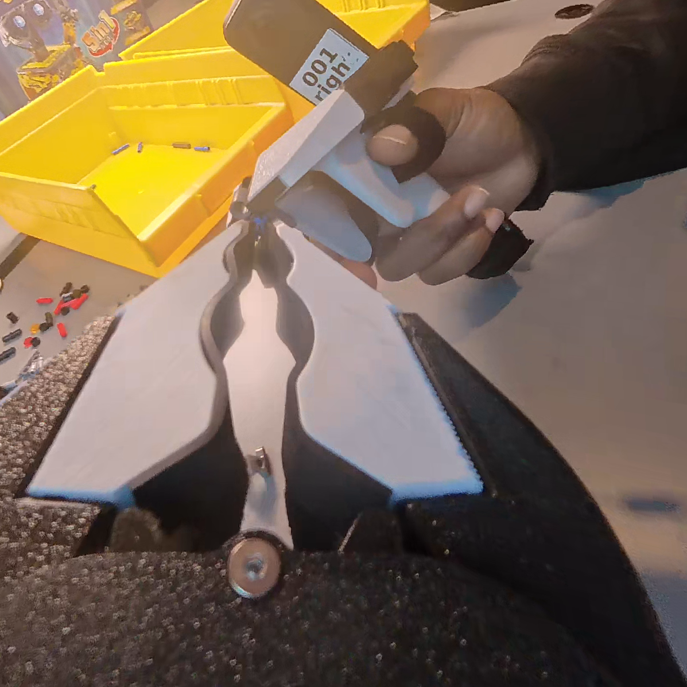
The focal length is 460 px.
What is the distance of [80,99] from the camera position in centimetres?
48.0

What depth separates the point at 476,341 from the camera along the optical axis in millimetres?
270

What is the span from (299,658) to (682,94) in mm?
341

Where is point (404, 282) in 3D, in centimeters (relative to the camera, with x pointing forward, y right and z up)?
(30.7, 3.7, 4.2)

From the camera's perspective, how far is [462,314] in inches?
11.14

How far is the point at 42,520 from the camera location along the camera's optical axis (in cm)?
5.9

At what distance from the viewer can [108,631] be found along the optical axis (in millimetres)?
49

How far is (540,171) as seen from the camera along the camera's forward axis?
0.268 m

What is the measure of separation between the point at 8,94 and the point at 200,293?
64.1 cm

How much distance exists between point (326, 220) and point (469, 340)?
0.384 ft

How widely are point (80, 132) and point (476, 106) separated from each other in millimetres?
488

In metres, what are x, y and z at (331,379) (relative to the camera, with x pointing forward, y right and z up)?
(0.084, -0.003, -0.006)

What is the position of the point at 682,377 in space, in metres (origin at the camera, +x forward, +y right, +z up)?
(0.238, 0.147, -0.011)

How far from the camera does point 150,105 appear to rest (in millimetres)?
475

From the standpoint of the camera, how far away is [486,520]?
0.069 m

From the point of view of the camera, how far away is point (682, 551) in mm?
201
